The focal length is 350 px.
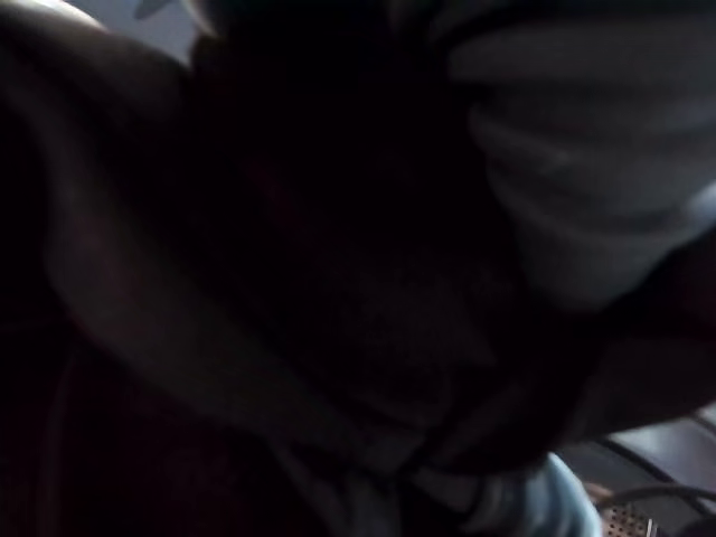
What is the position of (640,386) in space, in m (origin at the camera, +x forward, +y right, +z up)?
(0.080, 0.062, -0.022)

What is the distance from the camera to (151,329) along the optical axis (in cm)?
8.0

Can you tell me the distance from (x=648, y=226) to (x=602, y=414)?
4.3 centimetres

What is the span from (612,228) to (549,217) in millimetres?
11

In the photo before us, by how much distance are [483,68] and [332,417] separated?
75 mm

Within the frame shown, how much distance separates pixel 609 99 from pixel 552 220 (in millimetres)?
25

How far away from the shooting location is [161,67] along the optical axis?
3.71 inches

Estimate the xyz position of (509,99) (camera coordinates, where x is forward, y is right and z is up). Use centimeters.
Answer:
(6.1, 2.5, 3.3)

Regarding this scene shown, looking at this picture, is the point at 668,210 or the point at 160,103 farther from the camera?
the point at 160,103

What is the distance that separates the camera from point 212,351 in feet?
0.26

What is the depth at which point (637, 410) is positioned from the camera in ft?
0.27

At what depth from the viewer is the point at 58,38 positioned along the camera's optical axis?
0.09 meters

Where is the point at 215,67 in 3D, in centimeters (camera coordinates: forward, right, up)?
(9.1, -3.9, 5.8)

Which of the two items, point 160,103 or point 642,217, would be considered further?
point 160,103

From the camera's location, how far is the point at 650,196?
0.06 metres

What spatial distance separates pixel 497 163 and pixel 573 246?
23mm

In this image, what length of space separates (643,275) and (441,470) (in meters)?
0.07

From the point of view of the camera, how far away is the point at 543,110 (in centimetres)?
5.9

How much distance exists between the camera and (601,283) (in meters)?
0.08

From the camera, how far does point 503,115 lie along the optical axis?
64mm
